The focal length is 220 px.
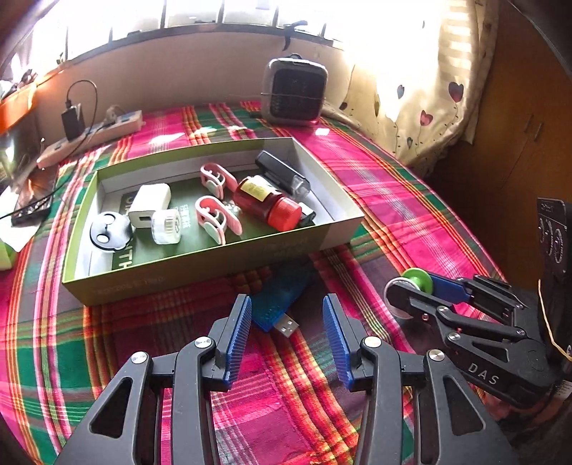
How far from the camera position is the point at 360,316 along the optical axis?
155 mm

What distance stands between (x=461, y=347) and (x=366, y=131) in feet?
1.820

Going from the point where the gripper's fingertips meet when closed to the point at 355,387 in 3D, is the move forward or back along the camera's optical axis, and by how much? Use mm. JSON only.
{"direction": "back", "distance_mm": 67}

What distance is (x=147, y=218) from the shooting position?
6.44 inches

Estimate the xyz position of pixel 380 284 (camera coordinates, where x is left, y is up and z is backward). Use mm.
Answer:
(-83, -36, -176)

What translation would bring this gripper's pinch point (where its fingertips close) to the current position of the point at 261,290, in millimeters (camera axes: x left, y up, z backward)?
(16, 1, -23)

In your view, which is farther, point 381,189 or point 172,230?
point 381,189

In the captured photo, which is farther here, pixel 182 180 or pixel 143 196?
pixel 182 180

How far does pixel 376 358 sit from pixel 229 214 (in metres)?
0.148

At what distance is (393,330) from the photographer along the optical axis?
0.149 meters

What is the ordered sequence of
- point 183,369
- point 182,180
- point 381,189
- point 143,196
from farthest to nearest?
point 381,189 > point 182,180 > point 143,196 > point 183,369

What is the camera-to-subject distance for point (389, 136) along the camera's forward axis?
0.502 meters

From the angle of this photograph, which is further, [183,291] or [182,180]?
[182,180]

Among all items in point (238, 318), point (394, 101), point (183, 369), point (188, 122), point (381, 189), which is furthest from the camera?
point (394, 101)

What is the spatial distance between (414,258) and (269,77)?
0.359 m

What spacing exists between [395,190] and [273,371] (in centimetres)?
28.5

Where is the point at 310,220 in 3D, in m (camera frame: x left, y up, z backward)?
(-0.024, 0.022, -0.206)

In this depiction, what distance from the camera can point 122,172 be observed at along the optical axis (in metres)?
0.184

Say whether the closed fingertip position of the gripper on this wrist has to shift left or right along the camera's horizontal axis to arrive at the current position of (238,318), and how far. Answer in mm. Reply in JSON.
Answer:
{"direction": "left", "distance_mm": 21}

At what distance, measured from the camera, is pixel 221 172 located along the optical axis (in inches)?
8.42

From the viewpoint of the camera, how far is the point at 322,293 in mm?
164

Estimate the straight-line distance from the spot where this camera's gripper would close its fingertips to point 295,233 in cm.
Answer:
4.7

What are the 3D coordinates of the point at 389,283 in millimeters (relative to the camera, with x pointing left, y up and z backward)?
(-77, -30, -148)

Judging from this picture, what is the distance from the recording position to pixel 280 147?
0.256 meters

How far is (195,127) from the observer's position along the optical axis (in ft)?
1.078

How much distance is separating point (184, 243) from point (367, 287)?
0.156 metres

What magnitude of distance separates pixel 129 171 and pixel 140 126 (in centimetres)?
22.4
